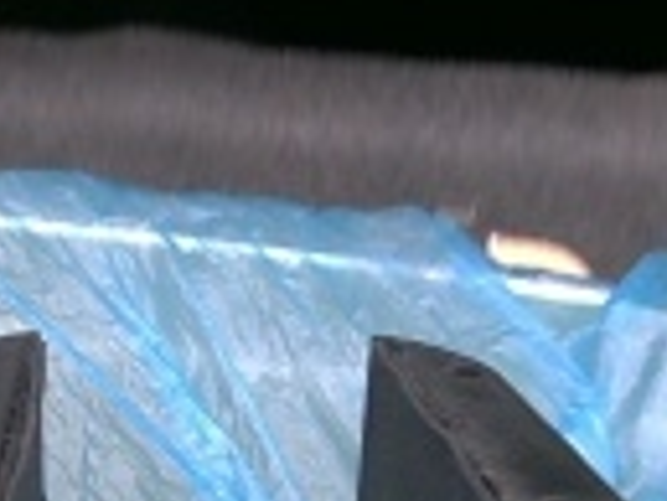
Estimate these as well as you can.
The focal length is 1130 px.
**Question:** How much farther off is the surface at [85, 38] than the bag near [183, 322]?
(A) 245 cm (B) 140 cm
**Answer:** (B)

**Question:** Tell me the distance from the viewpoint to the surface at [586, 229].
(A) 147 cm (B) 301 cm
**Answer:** (A)

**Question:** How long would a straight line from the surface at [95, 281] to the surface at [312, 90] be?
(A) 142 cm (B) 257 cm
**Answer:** (A)

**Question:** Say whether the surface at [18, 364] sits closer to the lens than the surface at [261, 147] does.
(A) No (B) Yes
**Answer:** (B)

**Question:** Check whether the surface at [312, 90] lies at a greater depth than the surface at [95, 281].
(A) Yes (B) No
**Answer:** (A)

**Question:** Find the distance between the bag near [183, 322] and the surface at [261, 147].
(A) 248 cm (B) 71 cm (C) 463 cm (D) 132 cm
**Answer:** (D)

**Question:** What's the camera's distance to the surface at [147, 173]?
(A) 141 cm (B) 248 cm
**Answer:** (A)

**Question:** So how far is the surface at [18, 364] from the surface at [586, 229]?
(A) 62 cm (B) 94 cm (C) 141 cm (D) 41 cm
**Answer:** (C)

